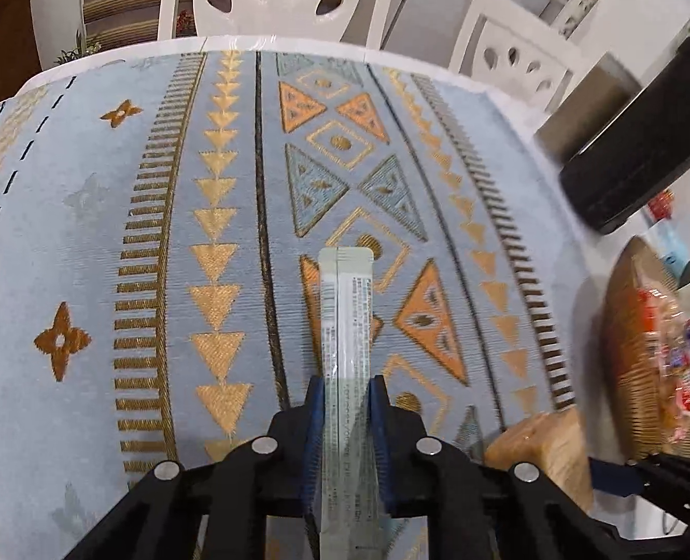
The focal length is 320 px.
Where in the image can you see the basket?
(631, 376)

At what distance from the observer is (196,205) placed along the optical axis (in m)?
0.181

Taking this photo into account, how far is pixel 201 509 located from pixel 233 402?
0.083m

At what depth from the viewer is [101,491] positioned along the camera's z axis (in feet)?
0.314

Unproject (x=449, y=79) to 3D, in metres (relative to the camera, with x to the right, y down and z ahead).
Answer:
(0.148, -0.293, 0.379)

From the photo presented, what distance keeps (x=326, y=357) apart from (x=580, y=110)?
1.505ft

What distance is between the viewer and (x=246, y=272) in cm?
17.1

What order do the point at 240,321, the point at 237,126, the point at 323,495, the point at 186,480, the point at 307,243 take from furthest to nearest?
the point at 237,126
the point at 307,243
the point at 240,321
the point at 323,495
the point at 186,480

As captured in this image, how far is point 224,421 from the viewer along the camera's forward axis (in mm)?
134

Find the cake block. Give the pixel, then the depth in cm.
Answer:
(537, 455), 10.5 cm

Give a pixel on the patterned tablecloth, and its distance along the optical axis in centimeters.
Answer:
(86,253), 14.7 centimeters

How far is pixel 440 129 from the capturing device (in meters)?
0.296

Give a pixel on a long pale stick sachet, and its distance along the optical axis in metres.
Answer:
(349, 376), 0.121 metres

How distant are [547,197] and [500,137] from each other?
9.4cm

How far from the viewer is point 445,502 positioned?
52mm

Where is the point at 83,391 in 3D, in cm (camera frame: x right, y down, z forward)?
(-13.5, 5.4, 11.5)

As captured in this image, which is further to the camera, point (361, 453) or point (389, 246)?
point (389, 246)

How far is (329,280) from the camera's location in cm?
13.9

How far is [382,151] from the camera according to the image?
0.820 ft

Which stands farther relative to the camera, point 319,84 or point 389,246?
point 319,84

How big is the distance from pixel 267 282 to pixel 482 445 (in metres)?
0.161

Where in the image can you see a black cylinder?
(657, 125)
